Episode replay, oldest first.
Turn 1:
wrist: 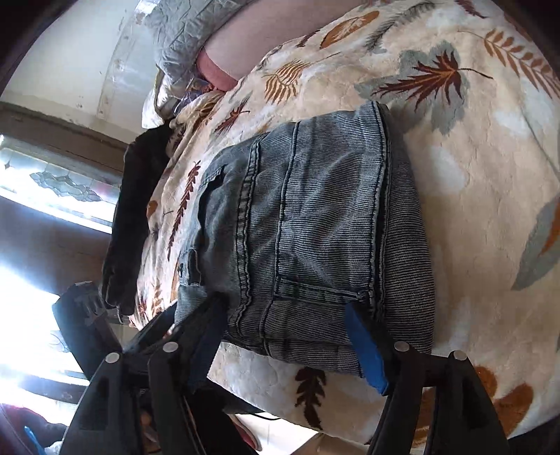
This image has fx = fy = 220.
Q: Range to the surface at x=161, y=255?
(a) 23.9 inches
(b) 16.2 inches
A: (b)
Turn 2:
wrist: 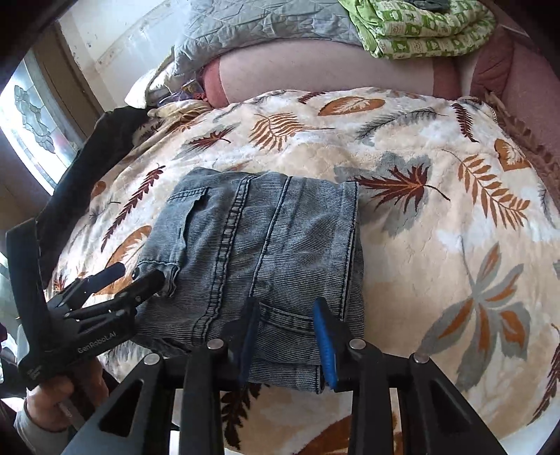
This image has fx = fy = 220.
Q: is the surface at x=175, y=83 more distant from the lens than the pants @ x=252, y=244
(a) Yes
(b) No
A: (a)
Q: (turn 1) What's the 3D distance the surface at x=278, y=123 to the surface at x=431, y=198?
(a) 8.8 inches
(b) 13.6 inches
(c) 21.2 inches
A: (a)
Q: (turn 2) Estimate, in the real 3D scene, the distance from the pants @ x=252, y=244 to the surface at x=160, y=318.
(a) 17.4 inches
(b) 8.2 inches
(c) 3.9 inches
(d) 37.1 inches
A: (c)
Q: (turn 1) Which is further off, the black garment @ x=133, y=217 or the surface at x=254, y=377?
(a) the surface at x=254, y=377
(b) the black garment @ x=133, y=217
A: (b)
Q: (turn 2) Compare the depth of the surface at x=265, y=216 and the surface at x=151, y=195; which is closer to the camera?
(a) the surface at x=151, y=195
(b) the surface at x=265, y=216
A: (b)
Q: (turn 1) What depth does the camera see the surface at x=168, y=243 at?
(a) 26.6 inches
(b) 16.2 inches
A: (b)
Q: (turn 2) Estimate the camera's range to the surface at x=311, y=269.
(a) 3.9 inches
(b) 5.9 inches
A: (b)
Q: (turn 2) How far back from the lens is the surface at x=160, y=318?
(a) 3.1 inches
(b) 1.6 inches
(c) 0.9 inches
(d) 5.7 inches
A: (d)
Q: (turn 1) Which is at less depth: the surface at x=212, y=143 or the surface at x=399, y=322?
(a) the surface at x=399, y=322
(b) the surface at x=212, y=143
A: (a)
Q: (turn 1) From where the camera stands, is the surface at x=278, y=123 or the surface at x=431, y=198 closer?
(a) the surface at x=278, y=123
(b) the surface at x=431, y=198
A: (b)
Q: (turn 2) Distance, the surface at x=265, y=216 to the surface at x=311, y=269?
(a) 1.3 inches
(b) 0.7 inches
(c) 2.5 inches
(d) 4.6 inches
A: (c)
